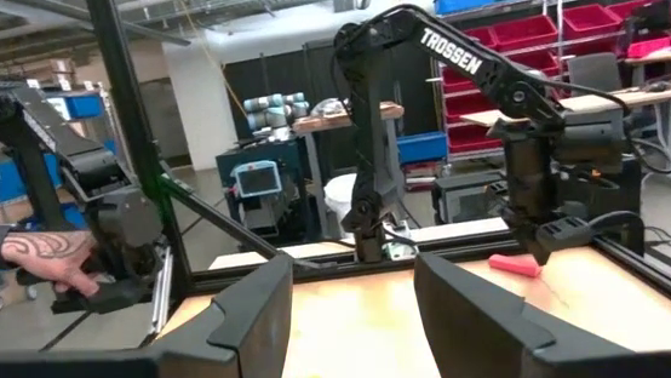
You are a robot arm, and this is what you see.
[request] Estimate how far from the lens the point at <38, 45> is. (Unit: m) Use a full sentence.
[reply] In this image, the depth of the point at <38, 45> is roughly 4.32m.
[request] From the point at <579, 36>, how far is the point at <38, 45> (m)? Use a full sentence.
[reply] The direct distance between the point at <579, 36> and the point at <38, 45> works out to 5.80m.
[request] Estimate the camera's range to the point at <579, 36>. (Unit: m) Use a full sentence.
[reply] The range from the camera to the point at <579, 36> is 3.96m.
[request] Which sits in front relative to the camera, the point at <451, 348> or the point at <534, 86>? Use a full sentence.
[reply] Checking the point at <451, 348> against the point at <534, 86>, the one with less depth is the point at <451, 348>.
[request] Can you measure the point at <451, 348> to the point at <534, 86> (m)? Use a full sentence.
[reply] The straight-line distance between the point at <451, 348> and the point at <534, 86> is 0.48m.
[request] Judging by depth only, is the point at <520, 207> nearer to the viewer than the point at <406, 199>? (yes/no)
[reply] Yes.
